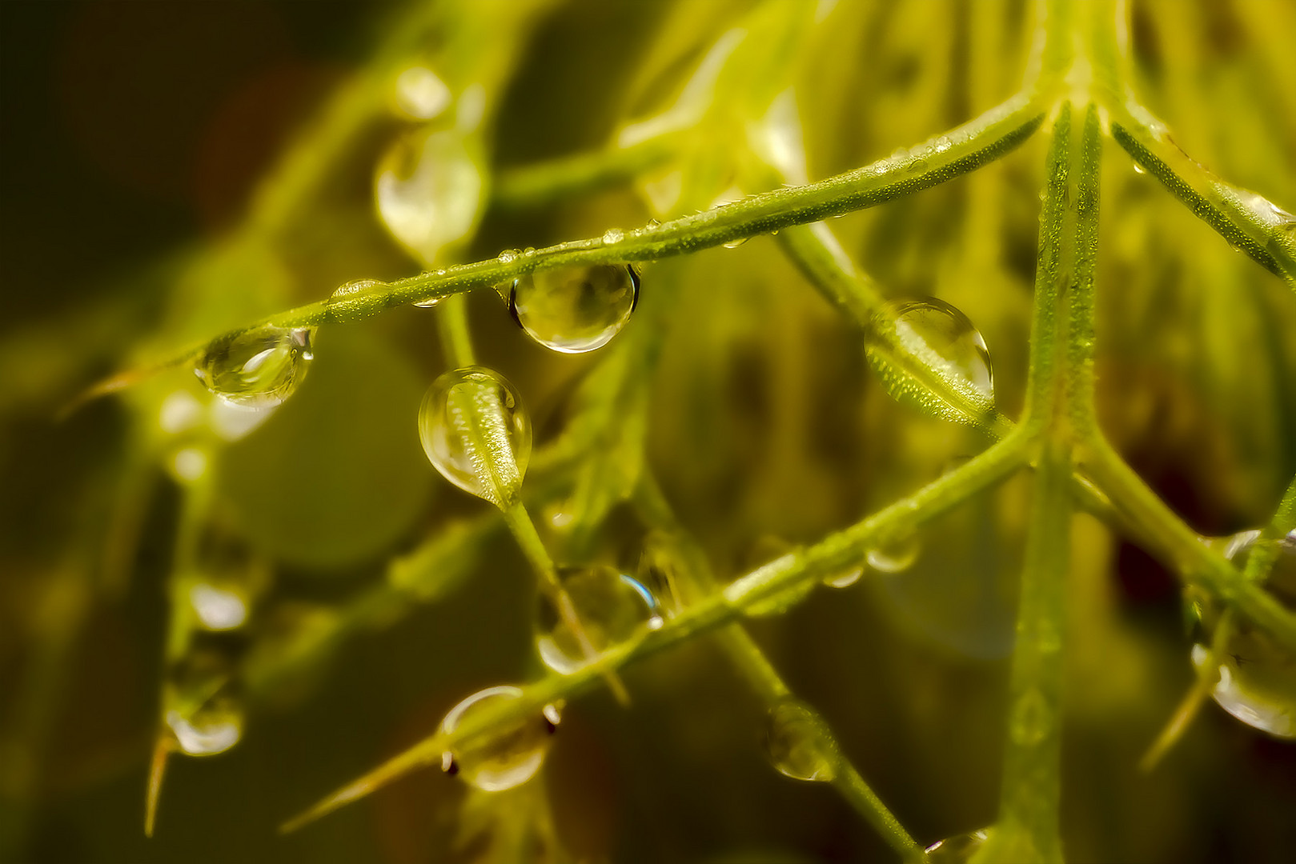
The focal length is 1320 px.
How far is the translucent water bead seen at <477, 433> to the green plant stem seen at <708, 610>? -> I get 0.005 m.
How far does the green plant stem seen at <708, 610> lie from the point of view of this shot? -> Estimated at 0.021 m.
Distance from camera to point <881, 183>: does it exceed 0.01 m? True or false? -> True.
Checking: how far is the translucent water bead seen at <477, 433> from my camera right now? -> Its depth is about 0.023 m.
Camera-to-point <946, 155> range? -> I'd say 0.022 m.
